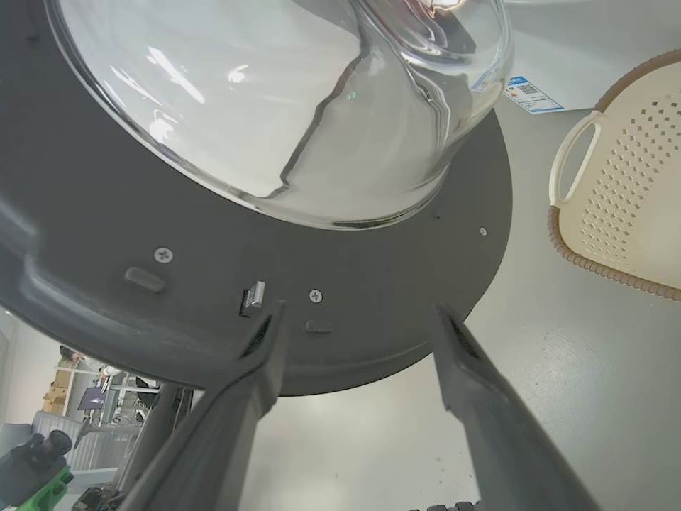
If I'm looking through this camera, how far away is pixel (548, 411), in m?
Approximately 0.456 meters.
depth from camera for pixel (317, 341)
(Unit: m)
Close to 0.168 meters.
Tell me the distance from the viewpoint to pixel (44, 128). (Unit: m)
0.146 meters.
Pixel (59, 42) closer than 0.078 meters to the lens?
no
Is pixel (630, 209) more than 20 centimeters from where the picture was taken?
yes
